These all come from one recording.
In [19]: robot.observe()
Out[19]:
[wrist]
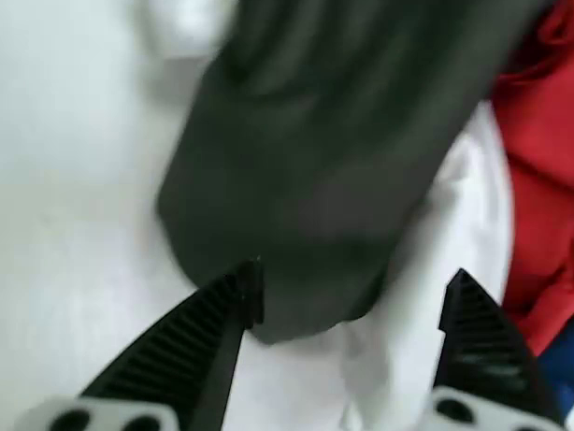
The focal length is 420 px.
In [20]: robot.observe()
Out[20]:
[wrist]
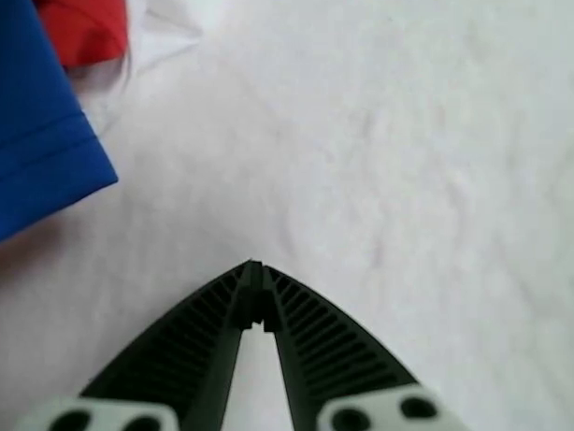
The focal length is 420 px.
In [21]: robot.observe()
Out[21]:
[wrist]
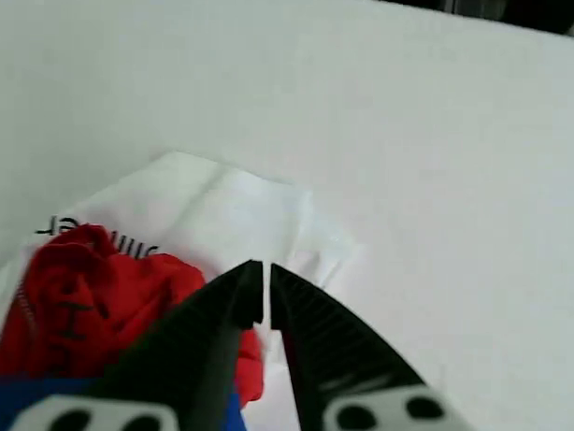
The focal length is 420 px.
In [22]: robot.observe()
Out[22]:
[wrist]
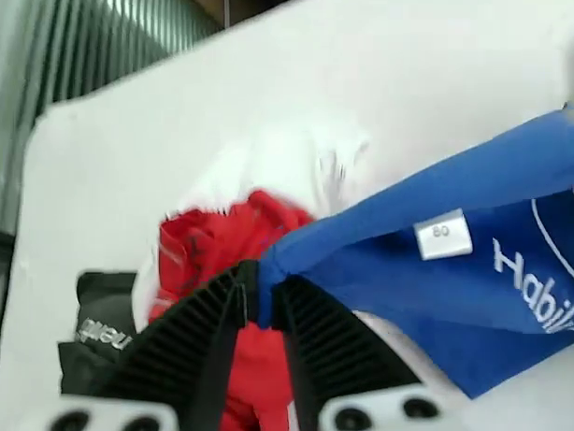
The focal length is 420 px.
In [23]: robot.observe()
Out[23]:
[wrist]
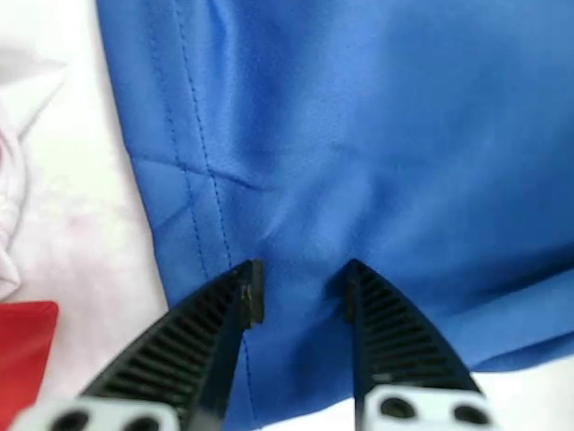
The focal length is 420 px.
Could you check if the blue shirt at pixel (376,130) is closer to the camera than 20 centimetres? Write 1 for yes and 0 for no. 1
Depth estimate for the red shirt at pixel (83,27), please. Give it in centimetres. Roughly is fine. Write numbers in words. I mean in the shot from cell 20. Eleven centimetres.
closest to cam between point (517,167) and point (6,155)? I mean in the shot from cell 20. Point (6,155).
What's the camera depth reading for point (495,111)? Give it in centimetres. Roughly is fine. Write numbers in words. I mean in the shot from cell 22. Thirty-two centimetres.
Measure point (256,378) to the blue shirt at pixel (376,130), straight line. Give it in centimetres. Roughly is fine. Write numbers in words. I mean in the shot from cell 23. Eight centimetres.
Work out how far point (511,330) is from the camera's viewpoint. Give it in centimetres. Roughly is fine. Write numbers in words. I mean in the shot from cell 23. Twelve centimetres.
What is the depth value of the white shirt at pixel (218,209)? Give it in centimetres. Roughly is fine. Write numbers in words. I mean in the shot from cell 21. Twenty-seven centimetres.
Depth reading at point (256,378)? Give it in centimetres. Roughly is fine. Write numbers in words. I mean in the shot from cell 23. Thirteen centimetres.
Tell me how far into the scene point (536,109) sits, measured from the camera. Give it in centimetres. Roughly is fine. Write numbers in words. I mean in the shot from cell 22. Thirty-one centimetres.
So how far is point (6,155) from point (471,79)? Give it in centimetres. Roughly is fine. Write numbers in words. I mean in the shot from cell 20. Fourteen centimetres.
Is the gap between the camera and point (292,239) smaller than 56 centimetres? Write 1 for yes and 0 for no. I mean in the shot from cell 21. 1
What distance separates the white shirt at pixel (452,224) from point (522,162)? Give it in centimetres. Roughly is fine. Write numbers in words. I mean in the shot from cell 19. Five centimetres.
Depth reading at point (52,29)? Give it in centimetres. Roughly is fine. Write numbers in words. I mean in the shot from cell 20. Eleven centimetres.
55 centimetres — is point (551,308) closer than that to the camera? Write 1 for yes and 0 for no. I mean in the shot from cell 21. 1
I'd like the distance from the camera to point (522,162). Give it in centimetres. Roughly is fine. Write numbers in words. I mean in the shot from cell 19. Twenty-two centimetres.
